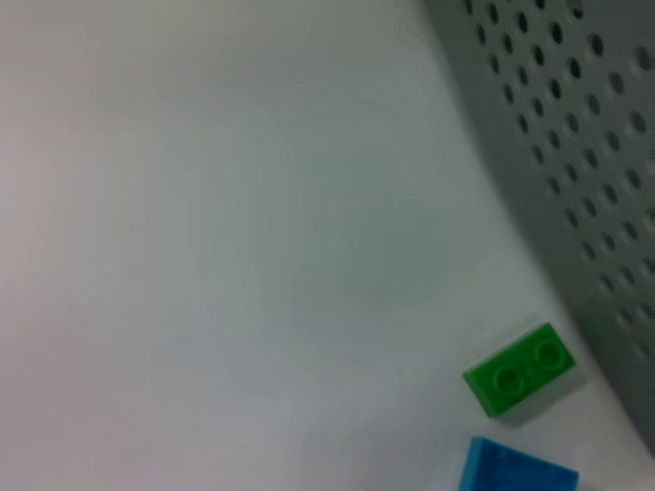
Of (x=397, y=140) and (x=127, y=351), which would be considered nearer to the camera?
(x=127, y=351)

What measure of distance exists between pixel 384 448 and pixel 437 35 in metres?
0.143

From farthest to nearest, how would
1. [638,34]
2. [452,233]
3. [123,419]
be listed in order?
[452,233] → [123,419] → [638,34]

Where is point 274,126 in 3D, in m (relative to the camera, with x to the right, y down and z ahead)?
(-0.021, -0.043, 0.219)

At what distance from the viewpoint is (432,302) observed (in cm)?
20.9

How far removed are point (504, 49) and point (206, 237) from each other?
10.9 cm

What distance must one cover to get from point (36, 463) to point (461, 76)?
0.594 ft

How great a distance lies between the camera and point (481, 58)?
0.632 feet

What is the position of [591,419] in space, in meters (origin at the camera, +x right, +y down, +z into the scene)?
(0.084, 0.056, 0.205)

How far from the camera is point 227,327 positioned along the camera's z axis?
0.199m

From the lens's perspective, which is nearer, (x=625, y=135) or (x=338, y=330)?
(x=625, y=135)

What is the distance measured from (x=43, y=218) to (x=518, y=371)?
0.159m

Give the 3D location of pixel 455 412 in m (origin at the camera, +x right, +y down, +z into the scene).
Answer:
(0.039, 0.053, 0.200)

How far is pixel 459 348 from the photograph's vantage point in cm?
20.6

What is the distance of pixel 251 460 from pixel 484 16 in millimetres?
149

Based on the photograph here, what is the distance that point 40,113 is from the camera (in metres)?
0.210

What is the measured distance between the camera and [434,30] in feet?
0.737

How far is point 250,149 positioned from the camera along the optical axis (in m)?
0.215

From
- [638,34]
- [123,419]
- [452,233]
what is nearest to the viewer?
[638,34]

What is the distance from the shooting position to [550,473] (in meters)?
0.193

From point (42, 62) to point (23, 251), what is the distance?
6.7 cm

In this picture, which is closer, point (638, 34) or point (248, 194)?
point (638, 34)

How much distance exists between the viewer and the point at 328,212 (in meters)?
0.213
